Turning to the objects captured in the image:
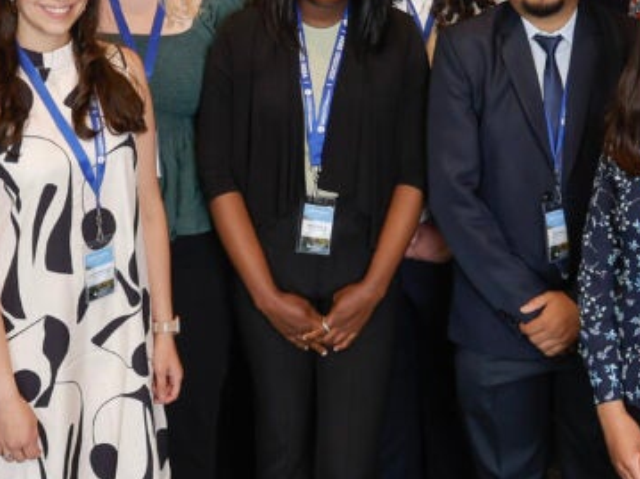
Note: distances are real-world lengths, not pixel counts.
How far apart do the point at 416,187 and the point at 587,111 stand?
1.27 ft

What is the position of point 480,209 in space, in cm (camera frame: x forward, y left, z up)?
(297, -33, 6)

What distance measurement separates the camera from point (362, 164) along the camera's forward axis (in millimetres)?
3010

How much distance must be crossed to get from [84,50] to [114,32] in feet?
1.52

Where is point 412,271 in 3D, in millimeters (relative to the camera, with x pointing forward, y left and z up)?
(3469, -224, -78)

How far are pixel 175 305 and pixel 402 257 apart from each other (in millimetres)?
523

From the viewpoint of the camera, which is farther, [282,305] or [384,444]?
[384,444]

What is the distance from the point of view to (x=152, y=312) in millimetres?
2991

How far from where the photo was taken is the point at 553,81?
117 inches

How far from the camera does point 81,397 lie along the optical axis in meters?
2.79

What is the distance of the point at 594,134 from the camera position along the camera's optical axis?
9.73ft

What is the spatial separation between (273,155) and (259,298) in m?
0.30

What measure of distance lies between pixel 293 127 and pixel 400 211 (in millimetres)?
288

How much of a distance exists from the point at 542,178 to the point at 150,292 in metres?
0.84

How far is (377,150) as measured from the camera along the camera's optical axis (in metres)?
3.02

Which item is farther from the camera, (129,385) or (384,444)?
(384,444)

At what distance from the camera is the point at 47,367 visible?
271 cm

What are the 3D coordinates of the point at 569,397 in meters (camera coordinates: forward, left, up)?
(2.95, -0.51, -0.33)

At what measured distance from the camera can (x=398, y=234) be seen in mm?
3023

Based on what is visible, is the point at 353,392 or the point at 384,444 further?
the point at 384,444

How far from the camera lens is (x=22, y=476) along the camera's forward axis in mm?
2724
